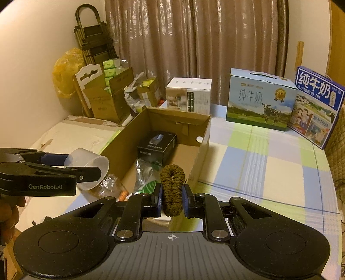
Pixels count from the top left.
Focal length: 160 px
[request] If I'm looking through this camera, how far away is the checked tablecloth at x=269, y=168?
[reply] The checked tablecloth at x=269, y=168 has a depth from the camera of 17.5 in.
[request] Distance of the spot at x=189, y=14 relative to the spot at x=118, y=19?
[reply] The spot at x=189, y=14 lies at a distance from the spot at x=118, y=19 of about 34.8 in.
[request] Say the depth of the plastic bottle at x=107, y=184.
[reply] The depth of the plastic bottle at x=107, y=184 is 13.9 in.
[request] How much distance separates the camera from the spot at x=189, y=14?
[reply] The spot at x=189, y=14 is at a depth of 41.5 in.
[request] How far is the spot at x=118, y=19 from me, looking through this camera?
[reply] The spot at x=118, y=19 sits 52.9 in from the camera.
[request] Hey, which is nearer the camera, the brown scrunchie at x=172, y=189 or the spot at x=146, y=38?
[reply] For the brown scrunchie at x=172, y=189 versus the spot at x=146, y=38, closer to the camera is the brown scrunchie at x=172, y=189.
